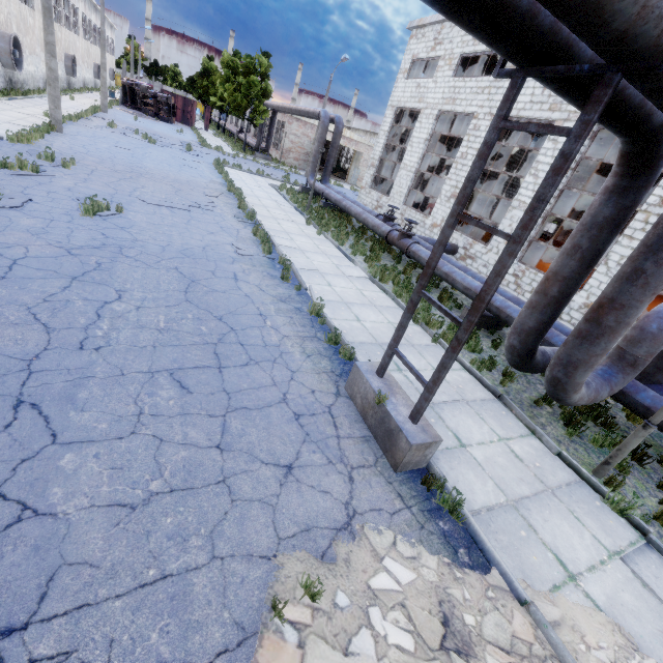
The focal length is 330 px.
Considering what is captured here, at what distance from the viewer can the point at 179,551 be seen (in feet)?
10.1

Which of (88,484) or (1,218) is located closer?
(88,484)

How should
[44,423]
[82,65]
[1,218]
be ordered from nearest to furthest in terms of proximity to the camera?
[44,423], [1,218], [82,65]

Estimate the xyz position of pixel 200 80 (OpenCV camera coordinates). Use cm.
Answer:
(-2187, -4192, 5531)

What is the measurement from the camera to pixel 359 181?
43.9 meters

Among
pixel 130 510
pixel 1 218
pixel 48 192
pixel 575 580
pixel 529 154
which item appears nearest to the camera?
pixel 130 510

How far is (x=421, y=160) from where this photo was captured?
19516 millimetres

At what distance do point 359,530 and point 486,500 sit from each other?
209 cm

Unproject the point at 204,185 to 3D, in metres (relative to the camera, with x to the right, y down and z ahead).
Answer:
(-6.30, -7.23, 16.47)

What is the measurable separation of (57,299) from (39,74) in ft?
116

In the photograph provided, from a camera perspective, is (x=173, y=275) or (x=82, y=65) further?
(x=82, y=65)

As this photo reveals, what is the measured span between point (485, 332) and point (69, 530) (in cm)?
1081

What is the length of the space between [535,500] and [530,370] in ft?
8.84

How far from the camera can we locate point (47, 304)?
5.43m

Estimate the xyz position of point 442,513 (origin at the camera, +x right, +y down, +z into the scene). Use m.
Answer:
(1.44, 2.36, 4.30)

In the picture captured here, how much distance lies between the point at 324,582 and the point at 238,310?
207 inches

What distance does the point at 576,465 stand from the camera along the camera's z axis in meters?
5.84

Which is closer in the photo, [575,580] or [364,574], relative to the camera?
[364,574]

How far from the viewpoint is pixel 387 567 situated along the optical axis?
3.45 meters

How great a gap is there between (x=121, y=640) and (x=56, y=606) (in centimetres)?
57

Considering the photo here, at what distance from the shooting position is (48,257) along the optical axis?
21.7 ft

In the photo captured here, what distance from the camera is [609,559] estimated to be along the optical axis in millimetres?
4473

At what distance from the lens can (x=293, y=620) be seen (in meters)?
2.84
